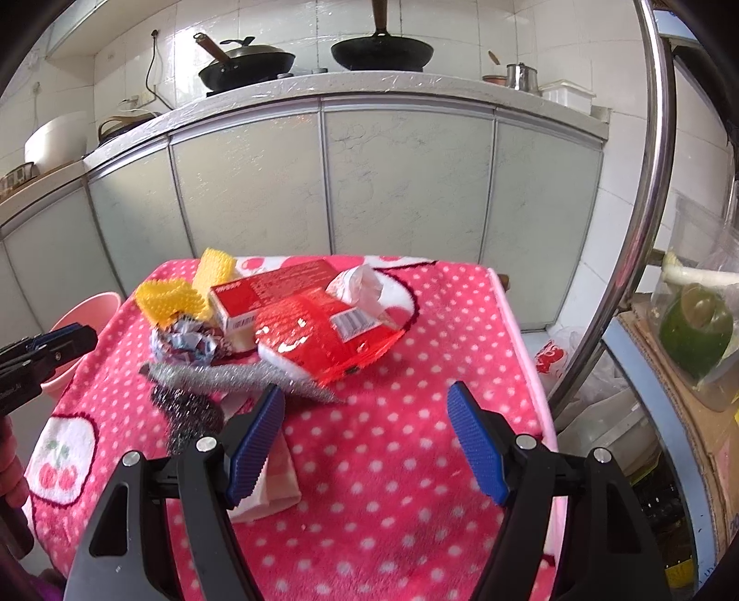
what depth is the surface at <251, 389> at
1: 8 cm 2: 5 cm 3: 15 cm 4: 27 cm
Answer: 3
what depth is the surface at <190, 298> at
1: 30 cm 2: 14 cm 3: 21 cm
Answer: 3
what depth is the surface at <315, 72> at
1: 83 cm 2: 50 cm
Answer: 2
what depth is the surface at <442, 477> at
1: 15 cm 2: 9 cm
Answer: 1
what depth is the surface at <258, 113> at
1: 96 cm 2: 48 cm 3: 393 cm 4: 195 cm
Answer: 2
what depth is the surface at <375, 229> at
1: 43 cm 2: 67 cm
Answer: 2
I want to know how far the surface at <148, 420> is from the camera.
1: 18 cm 2: 11 cm
Answer: 1
